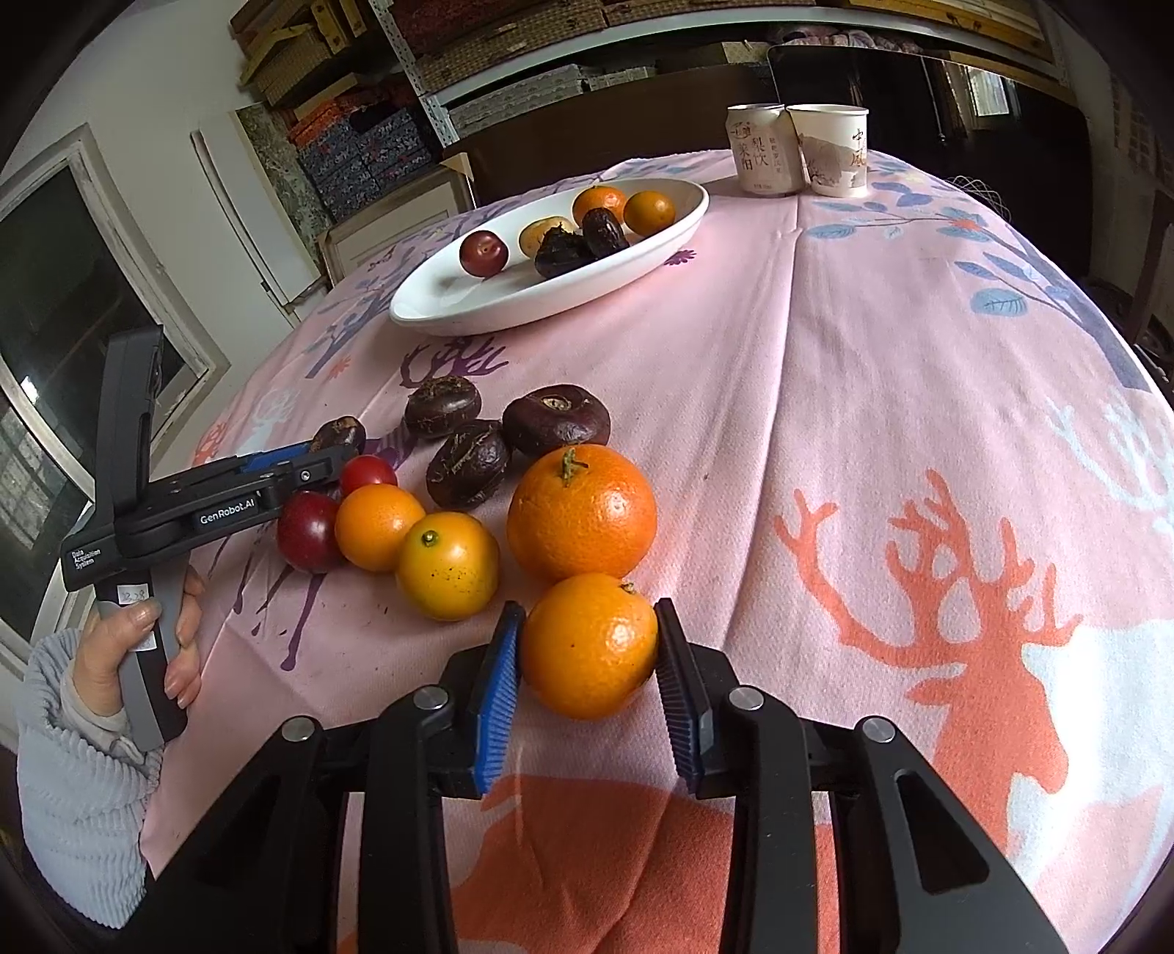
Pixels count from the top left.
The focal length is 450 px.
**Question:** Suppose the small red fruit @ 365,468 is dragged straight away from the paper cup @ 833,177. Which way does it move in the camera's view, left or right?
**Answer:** Left.

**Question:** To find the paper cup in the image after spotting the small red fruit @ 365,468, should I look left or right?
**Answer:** Right.

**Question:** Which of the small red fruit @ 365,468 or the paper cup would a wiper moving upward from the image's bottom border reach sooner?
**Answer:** The small red fruit.

